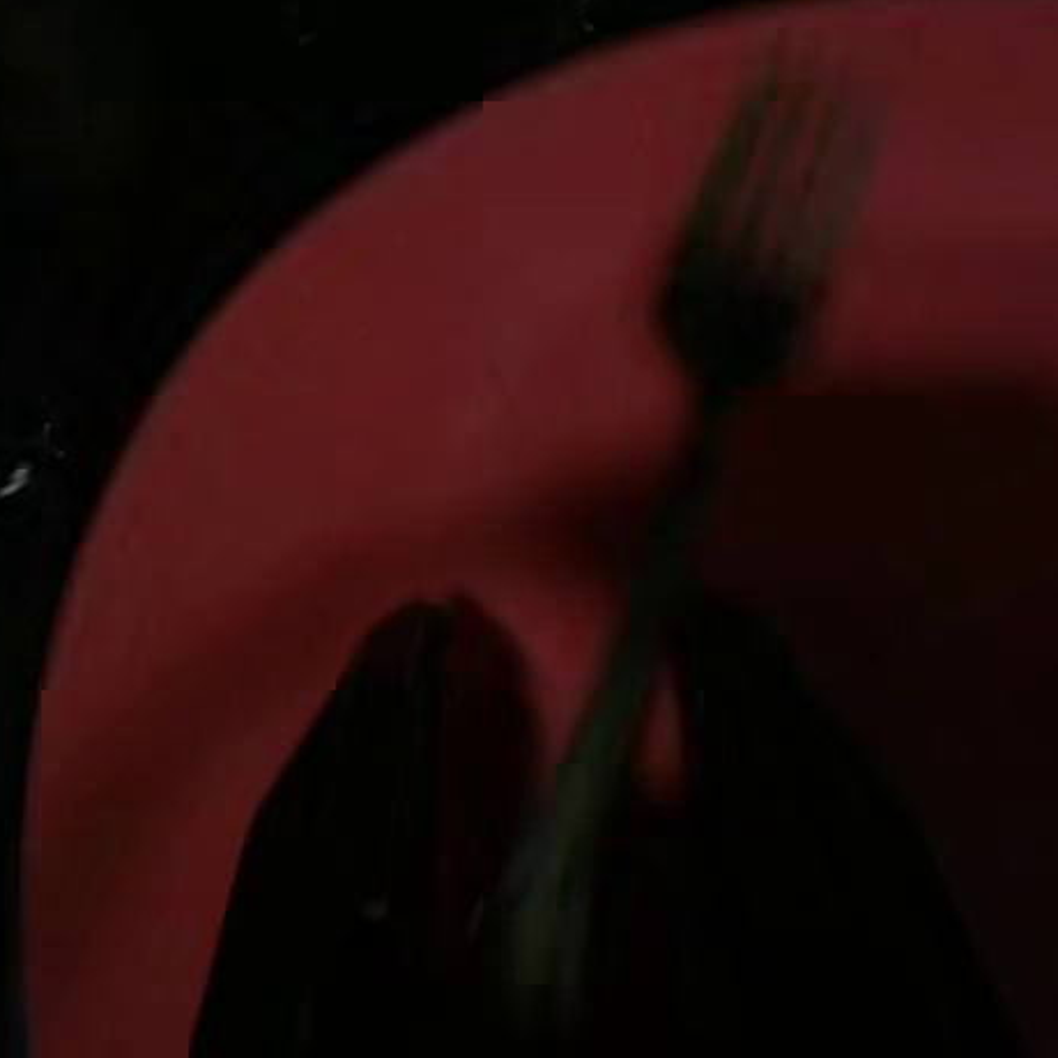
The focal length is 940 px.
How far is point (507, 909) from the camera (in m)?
0.09
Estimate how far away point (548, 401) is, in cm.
11.9
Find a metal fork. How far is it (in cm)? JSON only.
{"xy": [767, 224], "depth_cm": 11.4}
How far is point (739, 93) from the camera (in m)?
0.11
